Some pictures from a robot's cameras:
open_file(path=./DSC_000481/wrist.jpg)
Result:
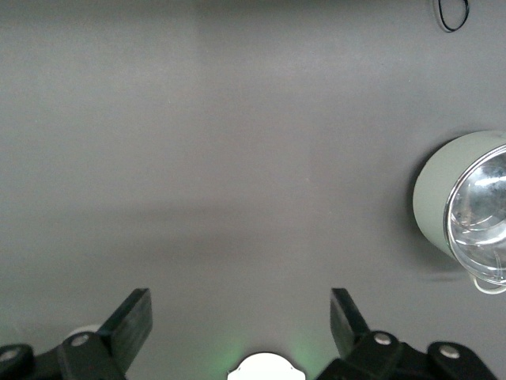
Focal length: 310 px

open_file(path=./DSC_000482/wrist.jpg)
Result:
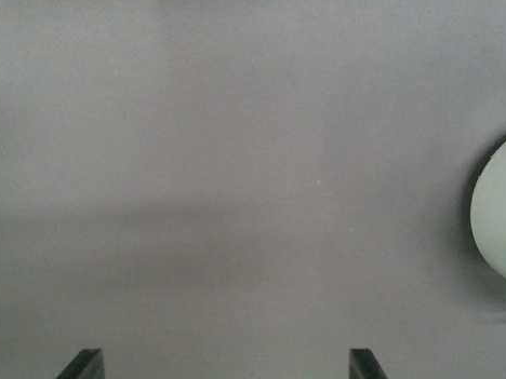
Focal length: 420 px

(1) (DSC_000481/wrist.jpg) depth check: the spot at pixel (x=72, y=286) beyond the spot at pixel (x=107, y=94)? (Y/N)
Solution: Y
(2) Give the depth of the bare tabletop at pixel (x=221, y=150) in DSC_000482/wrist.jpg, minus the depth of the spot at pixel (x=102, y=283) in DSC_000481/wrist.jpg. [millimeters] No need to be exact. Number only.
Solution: -107
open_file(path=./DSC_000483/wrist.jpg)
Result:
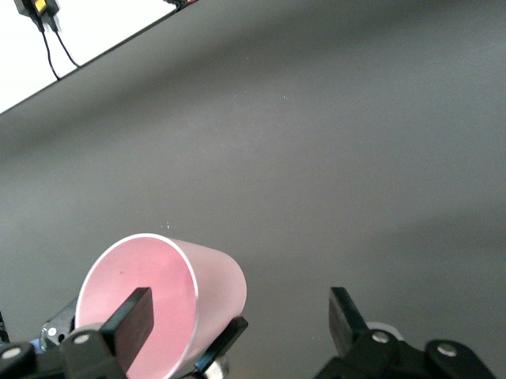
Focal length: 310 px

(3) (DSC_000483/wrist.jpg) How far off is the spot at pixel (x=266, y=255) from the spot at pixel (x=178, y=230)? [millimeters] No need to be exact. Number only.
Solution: 211
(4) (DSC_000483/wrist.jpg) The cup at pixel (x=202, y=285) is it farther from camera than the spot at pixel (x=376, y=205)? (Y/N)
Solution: N
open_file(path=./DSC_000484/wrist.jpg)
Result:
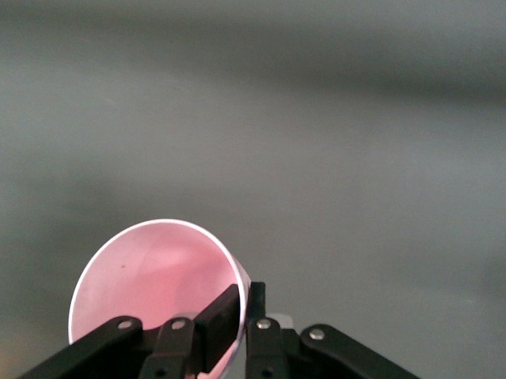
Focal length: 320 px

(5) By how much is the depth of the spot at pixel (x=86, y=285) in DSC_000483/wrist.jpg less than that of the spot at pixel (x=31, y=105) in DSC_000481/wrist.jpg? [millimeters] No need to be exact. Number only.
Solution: 387
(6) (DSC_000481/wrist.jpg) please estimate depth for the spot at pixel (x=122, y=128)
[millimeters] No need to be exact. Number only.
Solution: 595
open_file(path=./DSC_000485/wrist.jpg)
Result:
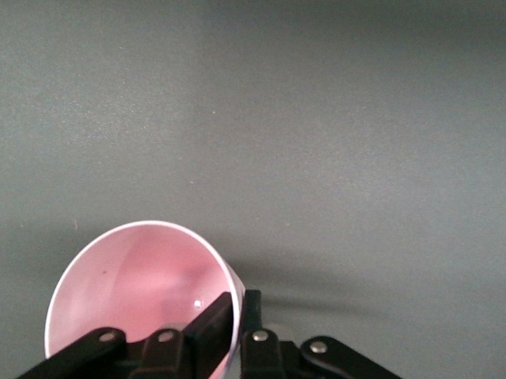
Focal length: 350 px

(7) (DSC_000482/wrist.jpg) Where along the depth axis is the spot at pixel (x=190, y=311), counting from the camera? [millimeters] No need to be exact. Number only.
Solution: 638
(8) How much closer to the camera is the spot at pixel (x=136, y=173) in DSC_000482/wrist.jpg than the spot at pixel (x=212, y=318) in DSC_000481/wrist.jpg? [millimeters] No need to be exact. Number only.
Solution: 113
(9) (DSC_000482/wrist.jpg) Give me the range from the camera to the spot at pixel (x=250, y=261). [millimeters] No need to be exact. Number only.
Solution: 616
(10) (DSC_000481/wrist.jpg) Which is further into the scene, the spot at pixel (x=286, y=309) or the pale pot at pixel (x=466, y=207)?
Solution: spot at pixel (x=286, y=309)
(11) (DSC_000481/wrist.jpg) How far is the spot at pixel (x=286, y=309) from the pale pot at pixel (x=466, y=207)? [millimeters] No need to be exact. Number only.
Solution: 423
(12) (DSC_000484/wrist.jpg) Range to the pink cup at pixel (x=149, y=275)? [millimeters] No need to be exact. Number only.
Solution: 207
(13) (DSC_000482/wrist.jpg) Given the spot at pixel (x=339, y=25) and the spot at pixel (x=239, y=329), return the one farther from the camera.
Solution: spot at pixel (x=239, y=329)
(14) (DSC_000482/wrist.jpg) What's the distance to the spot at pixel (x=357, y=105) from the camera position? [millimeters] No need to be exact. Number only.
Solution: 559
